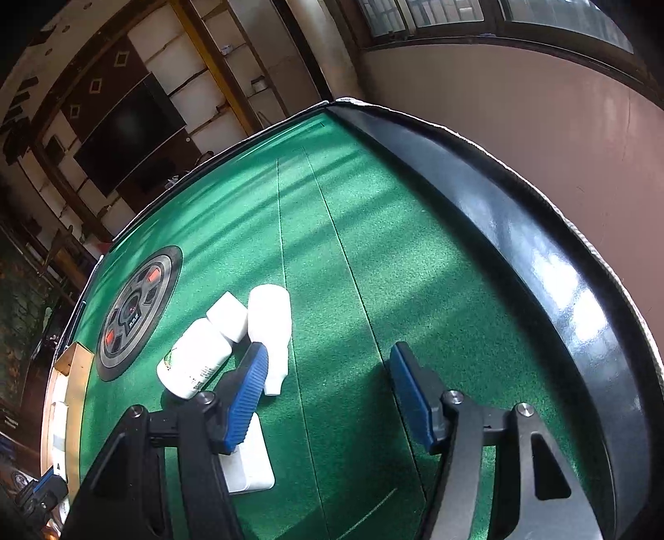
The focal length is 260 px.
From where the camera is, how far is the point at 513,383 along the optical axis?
9.1 centimetres

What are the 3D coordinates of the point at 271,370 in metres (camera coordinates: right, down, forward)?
(-0.032, 0.049, 0.130)

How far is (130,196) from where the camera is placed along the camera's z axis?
6.670ft

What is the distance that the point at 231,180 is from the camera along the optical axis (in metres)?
0.418

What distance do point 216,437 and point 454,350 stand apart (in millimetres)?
112

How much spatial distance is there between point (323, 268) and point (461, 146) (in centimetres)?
18.0

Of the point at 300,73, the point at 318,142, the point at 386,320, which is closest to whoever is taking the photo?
the point at 386,320

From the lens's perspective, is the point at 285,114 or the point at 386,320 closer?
the point at 386,320

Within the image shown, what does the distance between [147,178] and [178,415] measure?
2.852 m

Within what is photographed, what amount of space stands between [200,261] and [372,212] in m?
0.201

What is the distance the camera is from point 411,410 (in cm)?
8.0

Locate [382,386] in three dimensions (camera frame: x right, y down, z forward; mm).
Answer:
(26, 54, 120)

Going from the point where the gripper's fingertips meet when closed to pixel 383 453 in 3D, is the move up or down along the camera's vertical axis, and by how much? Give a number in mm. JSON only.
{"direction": "down", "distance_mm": 45}

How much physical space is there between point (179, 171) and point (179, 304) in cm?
251.2

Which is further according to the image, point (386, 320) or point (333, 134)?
point (333, 134)

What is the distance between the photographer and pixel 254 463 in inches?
3.94

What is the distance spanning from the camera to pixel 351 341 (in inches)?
5.60

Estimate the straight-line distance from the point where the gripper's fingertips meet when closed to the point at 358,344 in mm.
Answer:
18

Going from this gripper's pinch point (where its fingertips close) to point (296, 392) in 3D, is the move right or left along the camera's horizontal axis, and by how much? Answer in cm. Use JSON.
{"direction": "left", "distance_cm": 2.0}

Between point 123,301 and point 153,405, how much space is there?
241 millimetres

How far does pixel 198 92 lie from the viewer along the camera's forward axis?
1.580 m

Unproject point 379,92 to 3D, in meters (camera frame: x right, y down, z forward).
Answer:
(0.364, -1.374, 1.483)

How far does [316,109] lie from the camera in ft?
1.673

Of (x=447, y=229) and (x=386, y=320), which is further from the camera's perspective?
(x=447, y=229)

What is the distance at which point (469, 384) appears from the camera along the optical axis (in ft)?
0.334

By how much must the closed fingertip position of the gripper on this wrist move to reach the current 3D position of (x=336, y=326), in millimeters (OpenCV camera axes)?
(3, -8, 23)

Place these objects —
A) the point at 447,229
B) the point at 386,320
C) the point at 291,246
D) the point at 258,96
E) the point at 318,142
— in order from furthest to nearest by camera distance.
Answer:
the point at 258,96 > the point at 318,142 > the point at 291,246 > the point at 447,229 > the point at 386,320
